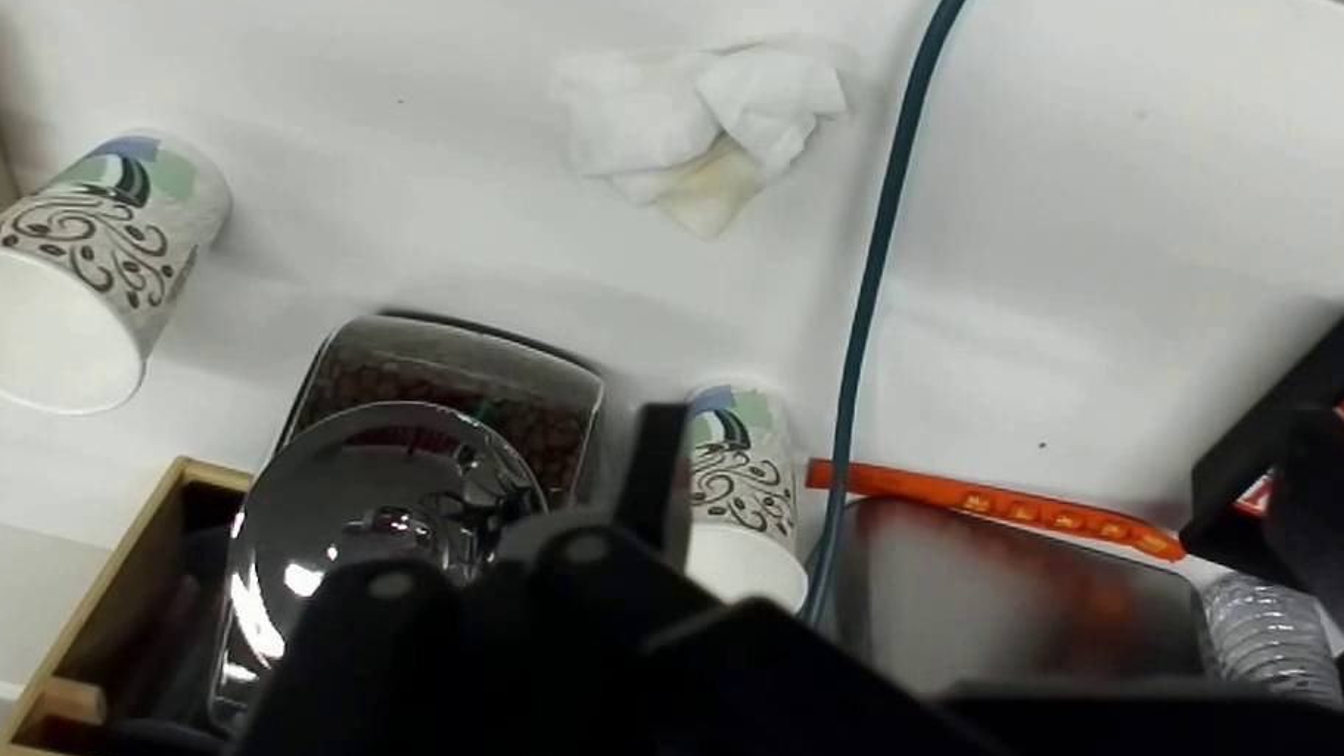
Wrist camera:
Prompt: How wide must the gripper open to fit around the white tissue @ <652, 103>? [millimeters]
Response: about 111 mm

